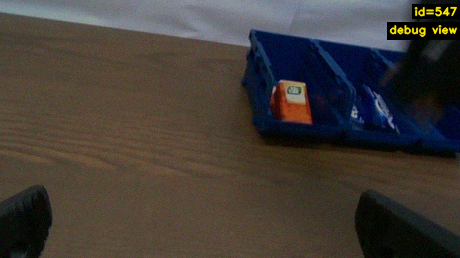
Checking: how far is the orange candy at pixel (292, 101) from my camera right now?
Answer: 39.1 cm
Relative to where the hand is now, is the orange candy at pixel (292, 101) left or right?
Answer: Right
